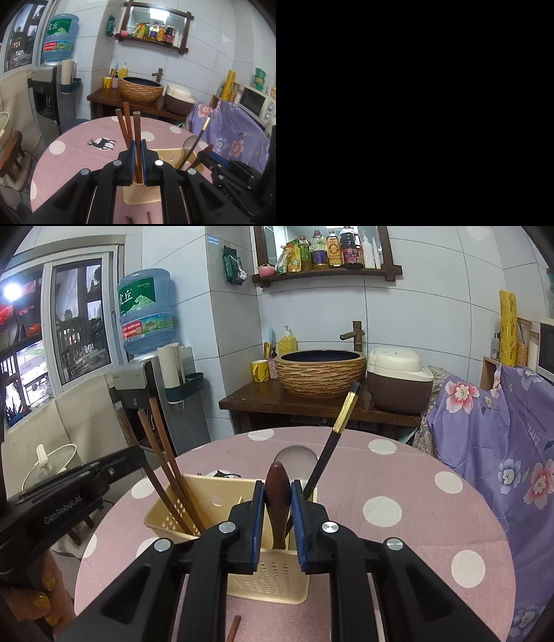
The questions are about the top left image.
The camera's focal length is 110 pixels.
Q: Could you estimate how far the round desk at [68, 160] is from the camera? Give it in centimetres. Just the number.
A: 26.9
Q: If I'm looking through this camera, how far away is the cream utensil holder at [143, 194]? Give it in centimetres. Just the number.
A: 15.8
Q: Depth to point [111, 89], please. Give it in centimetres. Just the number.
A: 100.5
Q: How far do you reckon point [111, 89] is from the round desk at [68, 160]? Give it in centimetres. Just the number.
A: 84.2
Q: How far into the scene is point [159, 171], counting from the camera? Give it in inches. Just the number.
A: 2.8
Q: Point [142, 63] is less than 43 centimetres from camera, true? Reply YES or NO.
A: NO.
